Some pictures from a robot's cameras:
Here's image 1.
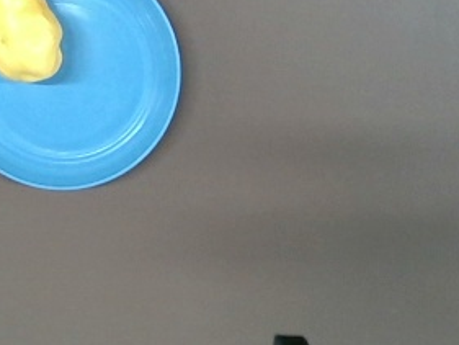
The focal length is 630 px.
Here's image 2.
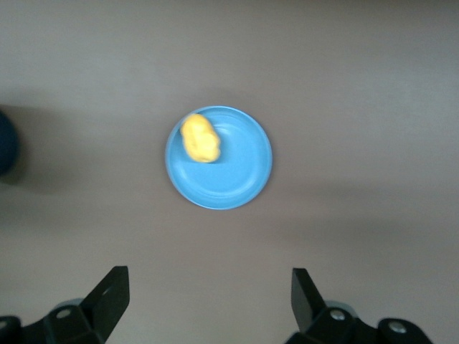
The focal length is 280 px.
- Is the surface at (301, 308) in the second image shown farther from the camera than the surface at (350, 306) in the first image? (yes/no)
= No
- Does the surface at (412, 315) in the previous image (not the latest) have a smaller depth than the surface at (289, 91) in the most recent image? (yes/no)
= No
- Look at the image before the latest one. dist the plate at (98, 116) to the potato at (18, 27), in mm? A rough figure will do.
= 106
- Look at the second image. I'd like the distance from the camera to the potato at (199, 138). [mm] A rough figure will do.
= 490
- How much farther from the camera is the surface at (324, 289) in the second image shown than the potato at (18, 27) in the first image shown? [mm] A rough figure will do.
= 115
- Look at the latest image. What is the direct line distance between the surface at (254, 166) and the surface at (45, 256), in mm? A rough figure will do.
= 493
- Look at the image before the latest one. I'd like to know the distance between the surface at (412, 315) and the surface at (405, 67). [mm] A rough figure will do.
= 228
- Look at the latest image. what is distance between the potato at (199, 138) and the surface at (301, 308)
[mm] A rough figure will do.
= 393
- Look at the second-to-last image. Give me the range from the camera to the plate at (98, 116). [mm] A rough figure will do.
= 527
